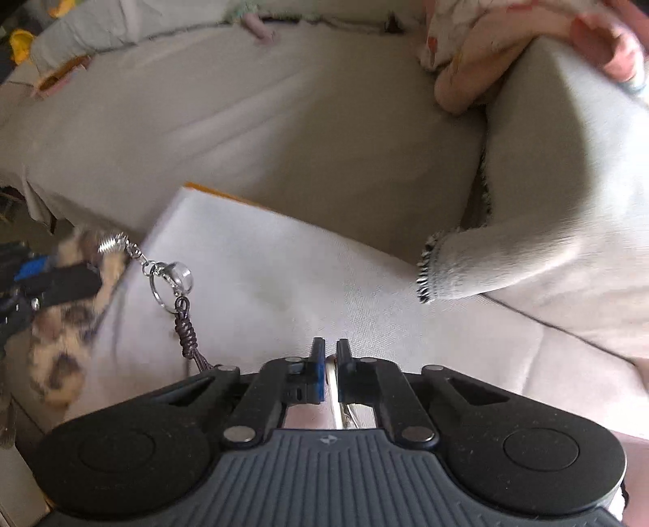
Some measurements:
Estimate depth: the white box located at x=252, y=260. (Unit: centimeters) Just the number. 22.9
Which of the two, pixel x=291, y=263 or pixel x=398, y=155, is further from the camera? pixel x=398, y=155
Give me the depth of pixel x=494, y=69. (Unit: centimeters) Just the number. 24.9
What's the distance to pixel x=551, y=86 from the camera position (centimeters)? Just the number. 14.5
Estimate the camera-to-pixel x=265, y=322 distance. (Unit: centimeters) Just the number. 21.2
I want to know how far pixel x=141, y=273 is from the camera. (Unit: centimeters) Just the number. 23.3
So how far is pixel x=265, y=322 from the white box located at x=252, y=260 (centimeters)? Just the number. 5.0
